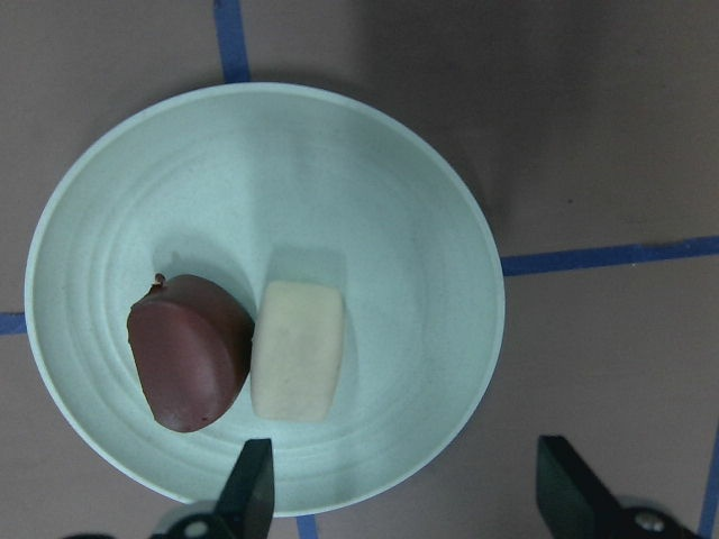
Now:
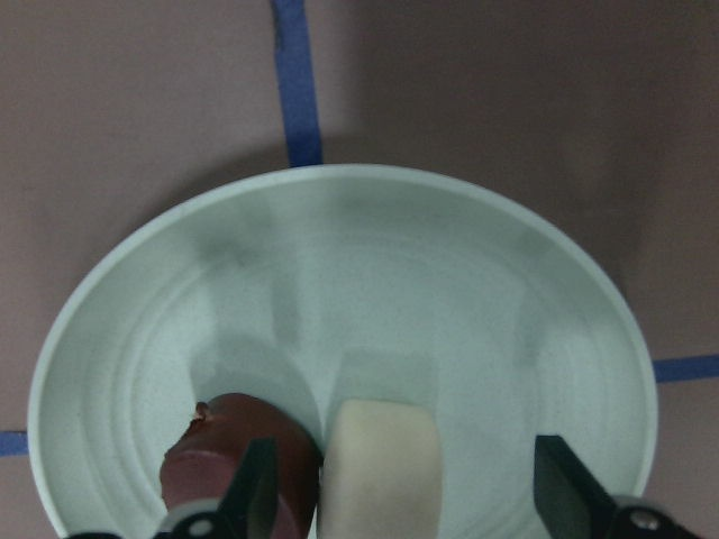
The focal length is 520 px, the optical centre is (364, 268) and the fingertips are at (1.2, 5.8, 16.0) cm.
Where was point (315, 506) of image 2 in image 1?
[248, 359]
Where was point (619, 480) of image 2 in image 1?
[485, 343]
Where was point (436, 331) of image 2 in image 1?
[343, 228]
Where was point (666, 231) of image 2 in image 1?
[512, 151]
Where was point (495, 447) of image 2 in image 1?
[394, 326]
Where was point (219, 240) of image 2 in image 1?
[173, 148]
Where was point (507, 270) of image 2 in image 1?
[393, 178]
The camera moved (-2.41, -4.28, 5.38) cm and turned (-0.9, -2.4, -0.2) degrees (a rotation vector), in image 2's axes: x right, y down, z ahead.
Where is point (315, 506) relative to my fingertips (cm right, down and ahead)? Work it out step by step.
In image 1: (248, 359)
Lens distortion: small
Corrected for the turn = (248, 359) rotated by (0.9, 2.4, 0.2) degrees = (271, 350)
Parallax in y = 350 − 506 = -156 px
Pixels from centre = 350 − 268 = 82 px
Depth = (focal length × move down − pixels from centre × move ahead) ÷ parallax = (520 × (-4.28) − 82 × 5.38) ÷ (-156) = (-2225.6 − 441.16) ÷ (-156) = -2666.76 ÷ (-156) = 17.1 cm
Right of the camera = (x − centre x) × depth ÷ focal length = (315 − 364) × 17.1 ÷ 520 = -1.6 cm
Down from the camera = (y − centre y) × depth ÷ focal length = (506 − 268) × 17.1 ÷ 520 = 7.8 cm
From the fingertips = (right, down, depth) − fingertips = (-1.6, 7.8, 17.1) − (1.2, 5.8, 16.0) = (-2.8, 2.0, 1.1) cm
Between the fingers? no
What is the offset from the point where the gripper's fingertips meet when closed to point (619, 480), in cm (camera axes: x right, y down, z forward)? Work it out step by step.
In image 1: (485, 343)
Lens distortion: small
Corrected for the turn = (485, 343) rotated by (0.9, 2.4, 0.2) degrees = (508, 336)
Parallax in y = 336 − 480 = -144 px
Pixels from centre = 336 − 268 = 68 px
Depth = (focal length × move down − pixels from centre × move ahead) ÷ parallax = (520 × (-4.28) − 68 × 5.38) ÷ (-144) = (-2225.6 − 365.84) ÷ (-144) = -2591.44 ÷ (-144) = 18.0 cm
Right of the camera = (x − centre x) × depth ÷ focal length = (619 − 364) × 18.0 ÷ 520 = 8.8 cm
Down from the camera = (y − centre y) × depth ÷ focal length = (480 − 268) × 18.0 ÷ 520 = 7.3 cm
From the fingertips = (right, down, depth) − fingertips = (8.8, 7.3, 18.0) − (1.2, 5.8, 16.0) = (7.6, 1.5, 2.0) cm
Between the fingers? no
